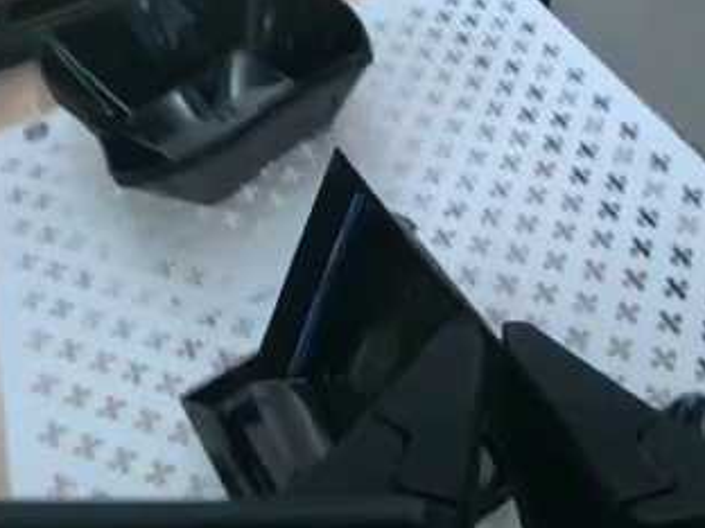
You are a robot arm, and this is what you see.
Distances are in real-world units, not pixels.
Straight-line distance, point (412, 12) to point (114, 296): fifteen centimetres.
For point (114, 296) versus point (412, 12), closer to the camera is point (114, 296).
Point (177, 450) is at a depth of nineteen centimetres.
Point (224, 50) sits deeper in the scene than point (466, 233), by four centimetres.
